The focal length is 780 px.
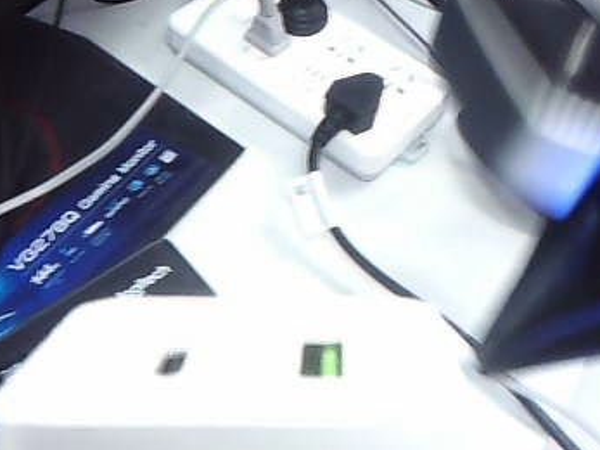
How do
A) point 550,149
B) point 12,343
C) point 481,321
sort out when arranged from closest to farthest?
point 550,149 < point 12,343 < point 481,321

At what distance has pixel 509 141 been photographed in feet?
0.574

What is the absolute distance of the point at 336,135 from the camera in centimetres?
47.3

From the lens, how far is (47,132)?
0.476 metres

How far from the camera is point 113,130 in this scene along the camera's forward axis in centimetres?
48.4

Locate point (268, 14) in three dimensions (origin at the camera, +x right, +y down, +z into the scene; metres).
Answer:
(-0.020, -0.134, 0.493)

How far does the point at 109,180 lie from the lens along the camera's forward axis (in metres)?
0.461

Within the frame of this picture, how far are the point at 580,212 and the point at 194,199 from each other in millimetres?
266

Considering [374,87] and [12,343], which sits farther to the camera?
[374,87]

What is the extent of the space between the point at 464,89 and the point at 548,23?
25mm

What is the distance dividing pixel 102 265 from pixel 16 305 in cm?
4.6

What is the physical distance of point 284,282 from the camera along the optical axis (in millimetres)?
445

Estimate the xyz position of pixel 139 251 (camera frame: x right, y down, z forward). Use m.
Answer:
(-0.083, 0.014, 0.413)

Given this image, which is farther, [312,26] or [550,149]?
[312,26]

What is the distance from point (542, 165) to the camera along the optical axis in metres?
0.172

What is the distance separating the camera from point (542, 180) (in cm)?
17.6

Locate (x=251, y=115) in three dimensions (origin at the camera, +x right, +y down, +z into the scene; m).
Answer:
(-0.032, -0.072, 0.513)

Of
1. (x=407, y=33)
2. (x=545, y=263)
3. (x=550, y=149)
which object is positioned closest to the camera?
(x=550, y=149)

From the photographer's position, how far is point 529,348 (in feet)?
0.854

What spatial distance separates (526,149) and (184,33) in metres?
0.390

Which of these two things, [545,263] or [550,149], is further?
[545,263]

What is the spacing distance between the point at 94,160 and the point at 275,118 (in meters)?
0.126

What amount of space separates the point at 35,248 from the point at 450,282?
0.230m
